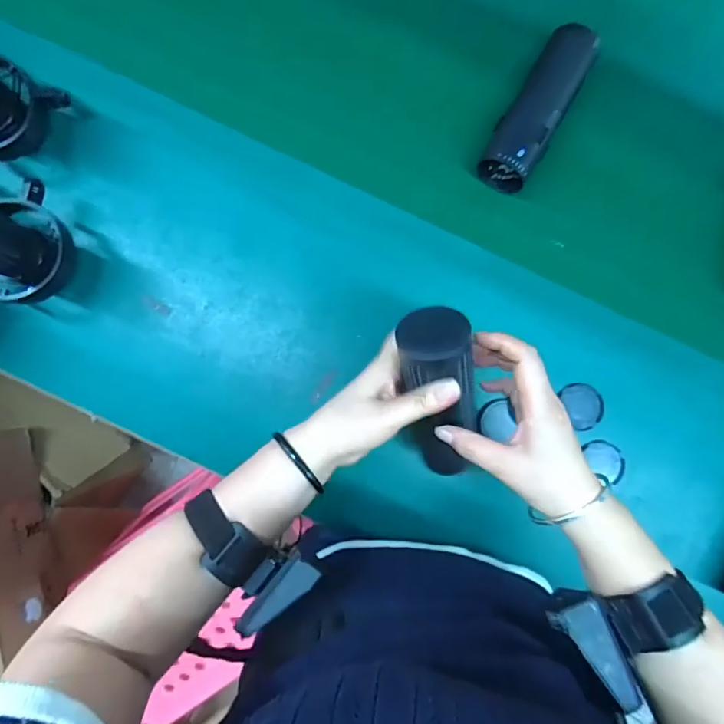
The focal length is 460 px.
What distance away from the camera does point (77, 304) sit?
1.638 feet

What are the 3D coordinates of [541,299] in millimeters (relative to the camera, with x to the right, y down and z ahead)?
(202, -71, 514)

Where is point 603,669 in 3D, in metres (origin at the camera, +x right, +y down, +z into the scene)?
(0.149, 0.190, 0.281)

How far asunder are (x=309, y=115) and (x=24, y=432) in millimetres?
749

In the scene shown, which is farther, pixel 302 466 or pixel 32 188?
pixel 32 188

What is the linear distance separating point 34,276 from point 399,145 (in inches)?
16.09

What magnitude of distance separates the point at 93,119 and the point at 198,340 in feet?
0.894

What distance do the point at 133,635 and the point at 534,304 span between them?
0.470m

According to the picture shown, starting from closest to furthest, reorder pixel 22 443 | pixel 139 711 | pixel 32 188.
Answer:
pixel 139 711 → pixel 32 188 → pixel 22 443

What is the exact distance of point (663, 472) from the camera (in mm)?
494

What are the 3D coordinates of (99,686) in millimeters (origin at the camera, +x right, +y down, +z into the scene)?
(-152, 188, 263)

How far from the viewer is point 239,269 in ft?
1.626

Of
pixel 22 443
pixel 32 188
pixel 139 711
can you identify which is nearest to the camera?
pixel 139 711

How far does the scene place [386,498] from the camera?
19.84 inches

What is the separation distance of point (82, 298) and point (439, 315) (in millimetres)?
401

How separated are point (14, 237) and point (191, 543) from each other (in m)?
0.328

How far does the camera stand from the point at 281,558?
333mm

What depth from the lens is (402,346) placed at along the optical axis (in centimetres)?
32.6

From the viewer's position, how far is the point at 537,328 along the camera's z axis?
0.515m

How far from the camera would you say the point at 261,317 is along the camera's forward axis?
1.616 feet

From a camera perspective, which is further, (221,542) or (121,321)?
(121,321)

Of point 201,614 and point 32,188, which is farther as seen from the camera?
point 32,188

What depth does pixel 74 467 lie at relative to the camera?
2.970ft
